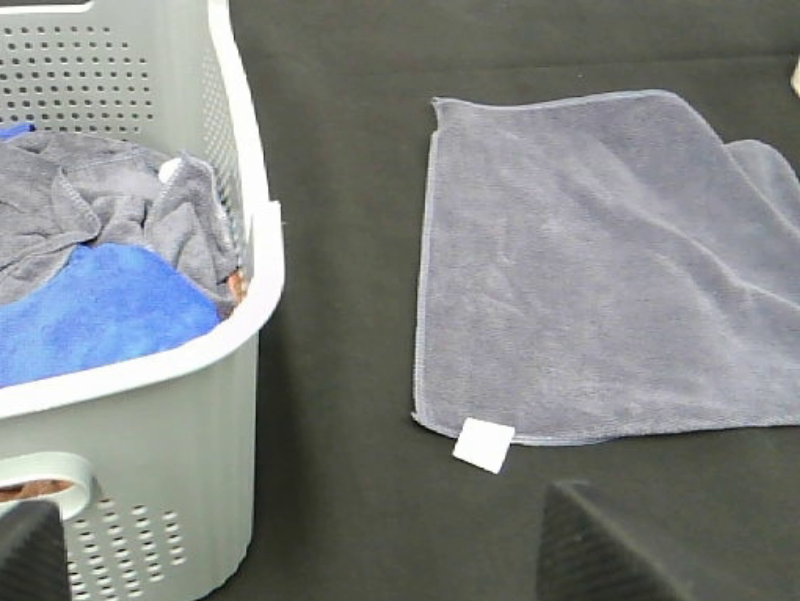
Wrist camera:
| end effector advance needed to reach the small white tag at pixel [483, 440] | 28.4 cm |
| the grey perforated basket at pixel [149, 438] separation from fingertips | 13.7 cm |
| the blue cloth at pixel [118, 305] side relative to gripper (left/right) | Left |
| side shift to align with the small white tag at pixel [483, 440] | 11.0 cm to the right |
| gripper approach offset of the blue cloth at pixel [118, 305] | 29.2 cm |
